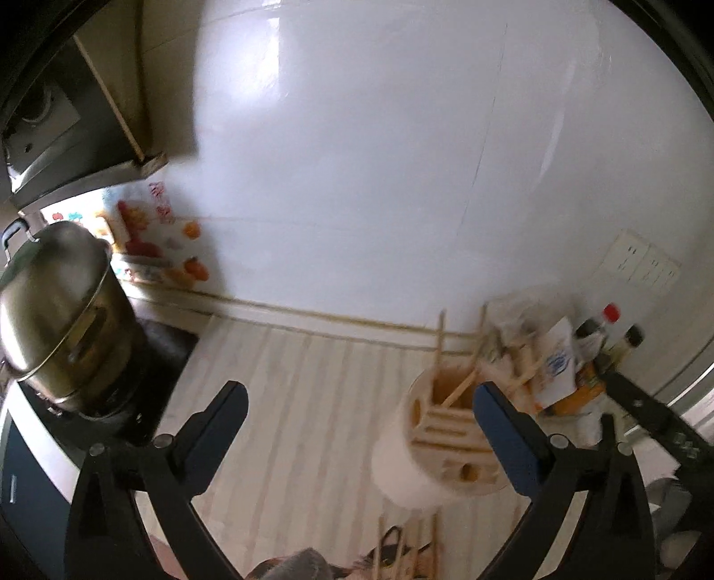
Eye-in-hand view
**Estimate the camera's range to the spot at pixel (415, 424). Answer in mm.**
218

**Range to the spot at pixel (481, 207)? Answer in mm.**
297

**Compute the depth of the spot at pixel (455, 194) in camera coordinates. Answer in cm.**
29.2

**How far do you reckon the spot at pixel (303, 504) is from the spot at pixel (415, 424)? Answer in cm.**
24.2

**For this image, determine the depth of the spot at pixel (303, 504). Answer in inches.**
12.2

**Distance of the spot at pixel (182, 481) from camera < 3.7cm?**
No.

